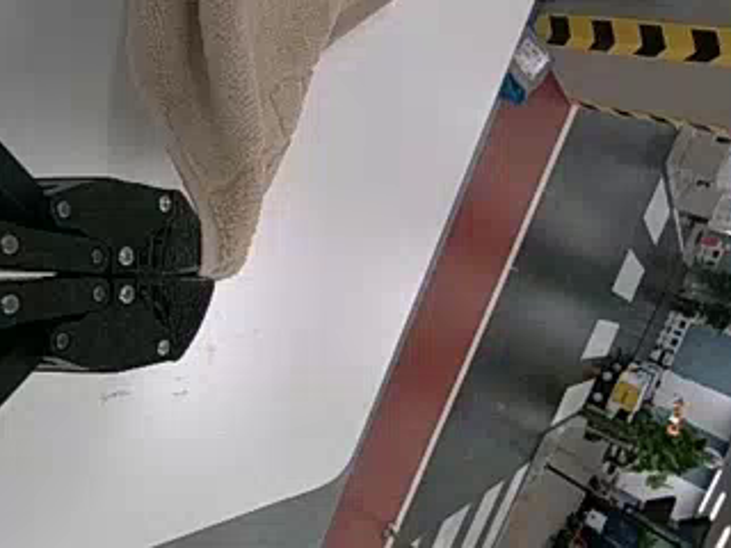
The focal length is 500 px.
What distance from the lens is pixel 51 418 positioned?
0.939 feet

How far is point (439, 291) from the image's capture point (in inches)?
95.86

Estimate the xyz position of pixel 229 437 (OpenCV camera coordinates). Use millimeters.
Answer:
(-110, 133, 406)

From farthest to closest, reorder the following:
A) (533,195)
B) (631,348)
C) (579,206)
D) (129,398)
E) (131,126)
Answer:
(631,348) → (579,206) → (533,195) → (129,398) → (131,126)

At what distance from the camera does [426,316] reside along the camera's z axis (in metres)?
2.439

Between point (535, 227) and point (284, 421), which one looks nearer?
point (284, 421)

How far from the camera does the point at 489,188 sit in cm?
244.7

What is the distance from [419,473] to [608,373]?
6.251 metres

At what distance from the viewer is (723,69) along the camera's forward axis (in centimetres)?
182.0

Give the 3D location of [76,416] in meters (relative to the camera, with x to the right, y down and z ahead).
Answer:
(-0.171, 0.084, 0.297)

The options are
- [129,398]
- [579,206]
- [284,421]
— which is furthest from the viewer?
[579,206]

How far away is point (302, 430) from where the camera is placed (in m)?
0.482

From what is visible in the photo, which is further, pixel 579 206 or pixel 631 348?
pixel 631 348

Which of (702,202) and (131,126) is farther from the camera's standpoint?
(702,202)

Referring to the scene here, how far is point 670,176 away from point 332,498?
234.36 inches

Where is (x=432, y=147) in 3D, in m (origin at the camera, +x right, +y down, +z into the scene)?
(0.065, -0.122, 0.474)

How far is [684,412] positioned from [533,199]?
1337.9 centimetres

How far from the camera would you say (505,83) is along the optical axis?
81.98 inches

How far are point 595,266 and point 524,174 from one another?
2.666 meters

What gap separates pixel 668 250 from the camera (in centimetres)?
884.0

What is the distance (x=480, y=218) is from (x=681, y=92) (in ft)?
3.380

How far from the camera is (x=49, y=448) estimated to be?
0.291 metres

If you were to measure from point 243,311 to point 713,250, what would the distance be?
49.137 ft
